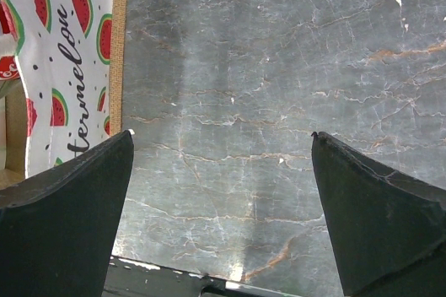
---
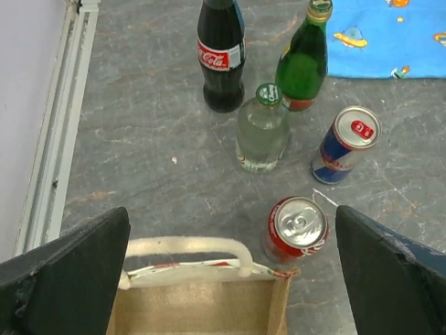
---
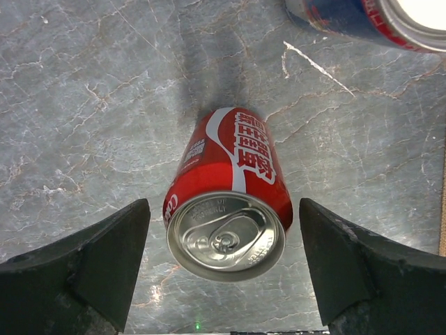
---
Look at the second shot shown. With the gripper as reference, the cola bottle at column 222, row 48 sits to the left.
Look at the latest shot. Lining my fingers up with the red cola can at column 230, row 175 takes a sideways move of 4 mm right.
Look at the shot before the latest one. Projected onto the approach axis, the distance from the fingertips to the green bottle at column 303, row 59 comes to 302 mm.
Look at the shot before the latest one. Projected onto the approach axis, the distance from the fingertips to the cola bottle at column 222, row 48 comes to 280 mm.
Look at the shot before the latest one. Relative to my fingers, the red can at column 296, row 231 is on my right.
